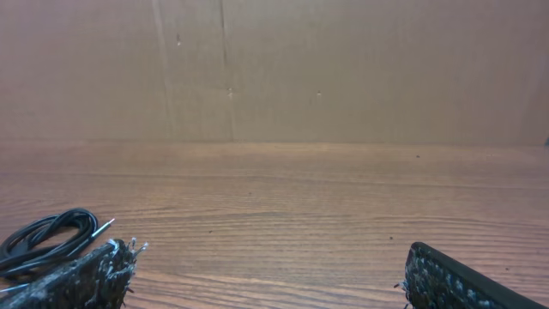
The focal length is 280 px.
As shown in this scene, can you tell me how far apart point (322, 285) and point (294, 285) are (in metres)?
0.029

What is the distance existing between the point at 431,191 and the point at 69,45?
2.560ft

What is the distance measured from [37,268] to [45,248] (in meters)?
0.025

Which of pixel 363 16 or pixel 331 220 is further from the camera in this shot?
pixel 363 16

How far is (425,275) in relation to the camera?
0.277ft

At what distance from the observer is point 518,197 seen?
41.9cm

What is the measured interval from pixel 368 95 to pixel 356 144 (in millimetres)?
108

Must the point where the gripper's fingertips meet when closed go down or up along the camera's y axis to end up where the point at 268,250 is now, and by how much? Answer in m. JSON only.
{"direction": "down", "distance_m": 0.085}

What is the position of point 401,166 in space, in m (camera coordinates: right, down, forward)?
(0.240, 0.026, 0.516)

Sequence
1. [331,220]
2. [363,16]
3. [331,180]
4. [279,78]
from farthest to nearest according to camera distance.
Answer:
1. [279,78]
2. [363,16]
3. [331,180]
4. [331,220]

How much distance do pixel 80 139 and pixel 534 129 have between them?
1043 millimetres

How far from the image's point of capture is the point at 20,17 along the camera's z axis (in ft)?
1.947

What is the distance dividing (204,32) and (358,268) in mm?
511

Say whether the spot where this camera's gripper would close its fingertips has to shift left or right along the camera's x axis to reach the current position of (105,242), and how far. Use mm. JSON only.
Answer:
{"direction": "left", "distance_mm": 221}

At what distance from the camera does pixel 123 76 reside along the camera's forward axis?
0.623m

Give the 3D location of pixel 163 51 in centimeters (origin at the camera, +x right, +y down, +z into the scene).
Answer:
(-23.2, -21.7, 59.1)

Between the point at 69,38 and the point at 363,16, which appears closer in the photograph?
the point at 363,16

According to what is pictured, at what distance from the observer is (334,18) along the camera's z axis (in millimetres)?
530

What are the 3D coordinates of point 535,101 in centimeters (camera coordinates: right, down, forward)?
(52.7, -10.2, 55.2)

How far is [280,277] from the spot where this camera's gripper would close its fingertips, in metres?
0.235

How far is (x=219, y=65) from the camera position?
0.591 metres

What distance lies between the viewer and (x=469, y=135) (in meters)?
0.593

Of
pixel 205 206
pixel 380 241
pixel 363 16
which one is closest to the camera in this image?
pixel 380 241

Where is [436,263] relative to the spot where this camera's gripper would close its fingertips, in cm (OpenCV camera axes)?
(4.8, -0.3, -1.5)

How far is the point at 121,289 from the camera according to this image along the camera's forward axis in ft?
0.288

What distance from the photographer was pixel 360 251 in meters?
0.337

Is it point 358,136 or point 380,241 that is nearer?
point 380,241
